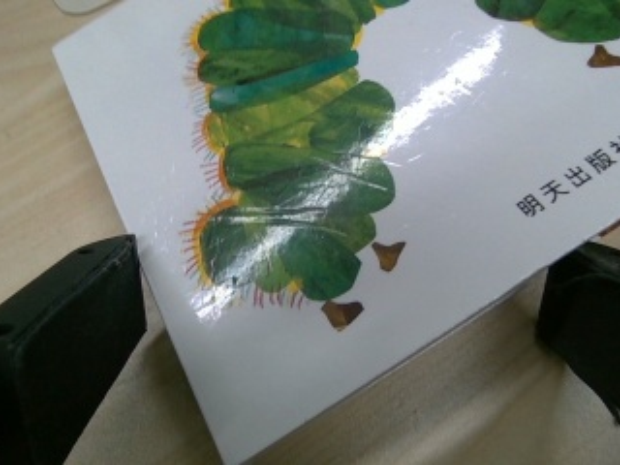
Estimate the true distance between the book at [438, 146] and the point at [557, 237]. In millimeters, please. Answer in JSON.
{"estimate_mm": 28}
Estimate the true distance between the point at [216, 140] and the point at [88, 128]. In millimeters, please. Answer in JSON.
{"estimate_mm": 36}
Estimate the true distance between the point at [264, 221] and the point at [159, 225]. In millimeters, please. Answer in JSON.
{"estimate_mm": 23}
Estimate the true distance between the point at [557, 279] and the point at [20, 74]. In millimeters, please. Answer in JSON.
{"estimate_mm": 175}
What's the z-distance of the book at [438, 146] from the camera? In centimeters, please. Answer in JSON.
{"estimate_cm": 8.5}
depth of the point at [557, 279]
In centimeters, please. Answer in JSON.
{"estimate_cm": 8.0}
